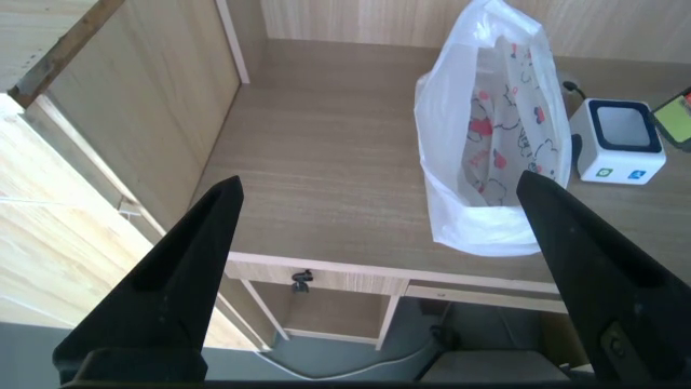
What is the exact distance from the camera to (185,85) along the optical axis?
45.1cm

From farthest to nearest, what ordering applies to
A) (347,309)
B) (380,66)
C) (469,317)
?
(469,317), (347,309), (380,66)

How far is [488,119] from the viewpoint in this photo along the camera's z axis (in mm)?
564

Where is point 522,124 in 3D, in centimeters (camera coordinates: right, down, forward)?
(24.6, -10.7, 49.4)

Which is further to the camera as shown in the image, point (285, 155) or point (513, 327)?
point (513, 327)

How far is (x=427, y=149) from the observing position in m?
0.439

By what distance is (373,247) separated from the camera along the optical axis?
45.2 centimetres

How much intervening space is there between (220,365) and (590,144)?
1006mm

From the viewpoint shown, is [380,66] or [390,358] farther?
[390,358]

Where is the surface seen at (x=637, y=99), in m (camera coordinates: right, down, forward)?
(0.499, -0.174, 0.606)

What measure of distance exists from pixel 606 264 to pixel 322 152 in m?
0.472

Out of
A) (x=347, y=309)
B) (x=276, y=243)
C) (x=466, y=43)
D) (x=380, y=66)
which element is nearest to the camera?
(x=276, y=243)

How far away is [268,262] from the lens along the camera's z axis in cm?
46.2

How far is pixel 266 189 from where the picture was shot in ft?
1.652

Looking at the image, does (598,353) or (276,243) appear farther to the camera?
(276,243)

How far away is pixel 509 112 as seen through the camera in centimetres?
53.6

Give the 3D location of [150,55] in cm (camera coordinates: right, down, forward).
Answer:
(-20.1, -15.5, 37.8)

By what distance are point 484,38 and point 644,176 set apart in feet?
0.973

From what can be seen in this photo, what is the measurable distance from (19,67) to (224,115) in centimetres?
32.7

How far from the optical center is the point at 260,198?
0.495 meters

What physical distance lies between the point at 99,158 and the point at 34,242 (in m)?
0.235

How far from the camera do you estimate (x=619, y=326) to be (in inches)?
3.21

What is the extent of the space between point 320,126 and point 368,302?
588mm
